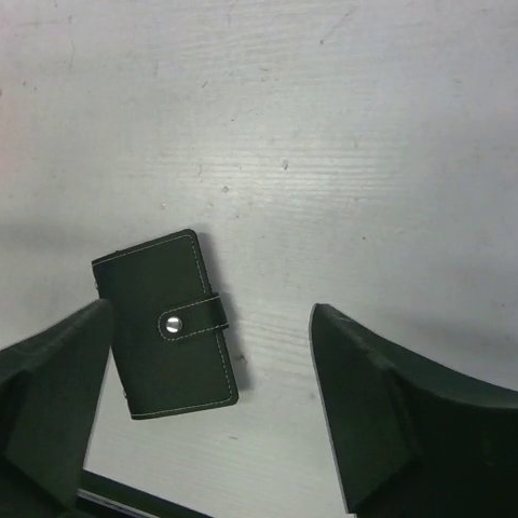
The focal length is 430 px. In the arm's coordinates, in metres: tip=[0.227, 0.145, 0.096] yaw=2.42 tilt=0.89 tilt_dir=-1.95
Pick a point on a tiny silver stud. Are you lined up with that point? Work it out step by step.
Tiny silver stud: at (173, 322)
Going straight down, the gripper lands at: (280, 282)
Error right in the picture ≈ -0.059 m
Error up in the picture ≈ -0.024 m
Picture right, in the arm's axes = (cos(yaw), sin(yaw)) = (cos(2.42), sin(2.42)) = (-0.751, 0.661)
Picture up, in the arm's axes = (-sin(yaw), cos(yaw)) = (-0.661, -0.751)
Move = error right × picture right + error up × picture up = -0.059 × (-0.751, 0.661) + (-0.024) × (-0.661, -0.751) = (0.060, -0.021) m
Goal = tip + move = (0.227, 0.145) + (0.060, -0.021) = (0.287, 0.124) m
Length of the move = √(0.060² + (-0.021)²) = 0.064 m
Lined up (within 0.02 m)? 0.064 ≥ 0.02, so no
